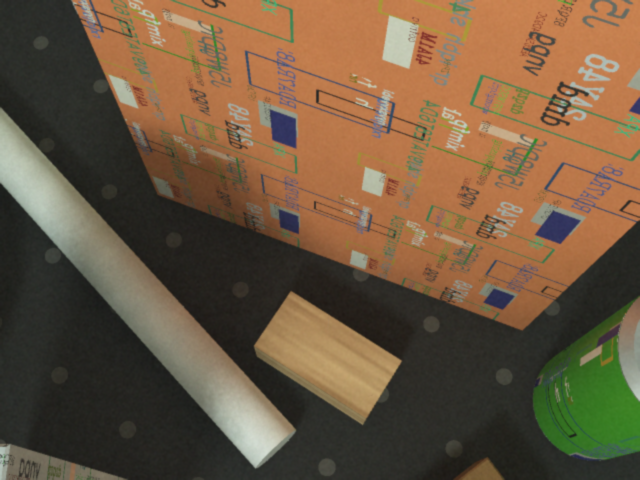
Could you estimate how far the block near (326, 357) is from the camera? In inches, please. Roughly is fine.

16 inches.

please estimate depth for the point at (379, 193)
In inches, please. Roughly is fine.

14 inches.

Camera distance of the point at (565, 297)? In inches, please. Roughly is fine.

18 inches.

